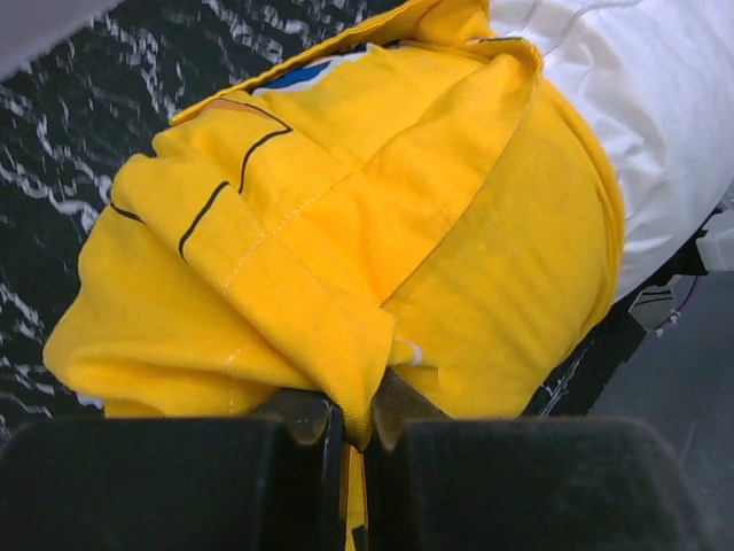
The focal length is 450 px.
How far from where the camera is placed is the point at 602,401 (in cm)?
63.3

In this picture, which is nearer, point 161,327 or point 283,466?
point 283,466

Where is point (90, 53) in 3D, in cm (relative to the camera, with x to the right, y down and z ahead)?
(-34.2, -28.6, 56.4)

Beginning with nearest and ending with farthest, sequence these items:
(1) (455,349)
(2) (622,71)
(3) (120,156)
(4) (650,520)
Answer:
(4) (650,520), (1) (455,349), (2) (622,71), (3) (120,156)

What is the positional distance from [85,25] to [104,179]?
0.700ft

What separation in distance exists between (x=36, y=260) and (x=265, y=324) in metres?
0.526

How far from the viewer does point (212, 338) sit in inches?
4.32

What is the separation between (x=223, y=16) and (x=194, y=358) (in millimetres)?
657

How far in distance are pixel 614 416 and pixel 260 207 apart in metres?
0.666

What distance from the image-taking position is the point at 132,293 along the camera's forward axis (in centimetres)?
12.4

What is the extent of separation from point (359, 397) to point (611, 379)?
0.677 meters

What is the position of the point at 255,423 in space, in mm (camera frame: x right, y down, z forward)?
(-8, 11, 34)

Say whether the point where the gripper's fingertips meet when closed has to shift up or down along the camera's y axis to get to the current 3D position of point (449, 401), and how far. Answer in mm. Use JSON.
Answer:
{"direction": "down", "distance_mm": 30}

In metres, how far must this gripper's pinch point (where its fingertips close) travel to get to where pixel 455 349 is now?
0.049

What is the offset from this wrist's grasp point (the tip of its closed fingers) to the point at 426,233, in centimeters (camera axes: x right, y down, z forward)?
(2.6, -3.5, 1.4)

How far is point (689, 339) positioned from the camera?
694 mm

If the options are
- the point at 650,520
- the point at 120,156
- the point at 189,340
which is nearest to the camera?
the point at 650,520

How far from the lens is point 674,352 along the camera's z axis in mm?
681

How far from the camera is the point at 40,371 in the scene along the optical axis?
1.567 feet

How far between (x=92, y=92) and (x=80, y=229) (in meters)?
0.179

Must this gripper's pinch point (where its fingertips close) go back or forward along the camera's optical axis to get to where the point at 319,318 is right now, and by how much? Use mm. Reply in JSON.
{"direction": "back", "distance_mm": 46}

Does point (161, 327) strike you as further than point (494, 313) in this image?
No

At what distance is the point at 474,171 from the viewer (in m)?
0.180

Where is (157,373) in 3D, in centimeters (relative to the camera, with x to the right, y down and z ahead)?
(-5.1, 2.4, 11.4)

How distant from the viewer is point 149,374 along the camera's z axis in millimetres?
114

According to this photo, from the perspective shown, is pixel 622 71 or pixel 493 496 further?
pixel 622 71

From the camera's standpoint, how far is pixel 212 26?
61.3cm
